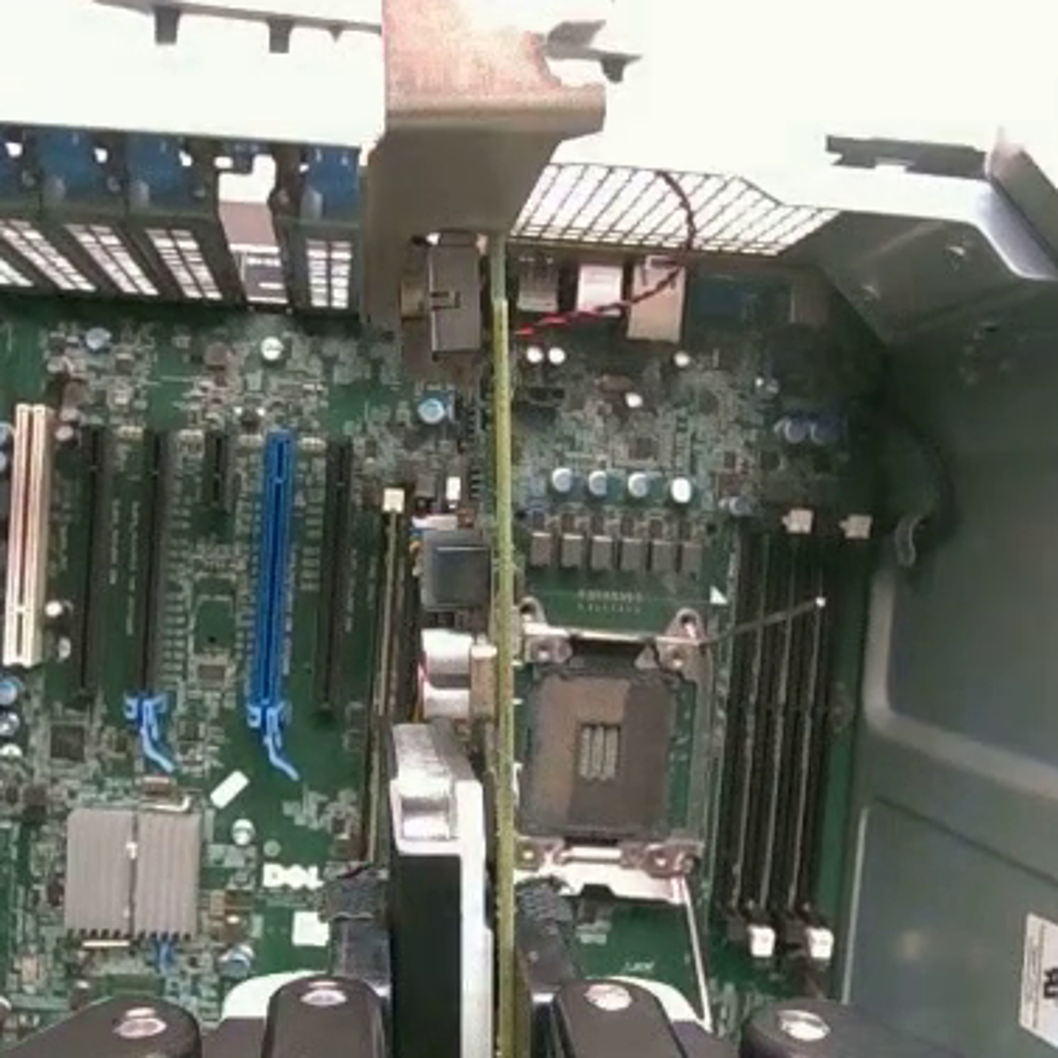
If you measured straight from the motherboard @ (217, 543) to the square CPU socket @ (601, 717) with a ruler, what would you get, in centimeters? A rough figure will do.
14 centimeters.
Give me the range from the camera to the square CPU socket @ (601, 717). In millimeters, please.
381 millimeters.
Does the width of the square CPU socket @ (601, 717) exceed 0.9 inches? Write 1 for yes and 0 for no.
1
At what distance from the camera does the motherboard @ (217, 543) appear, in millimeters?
376 millimeters.
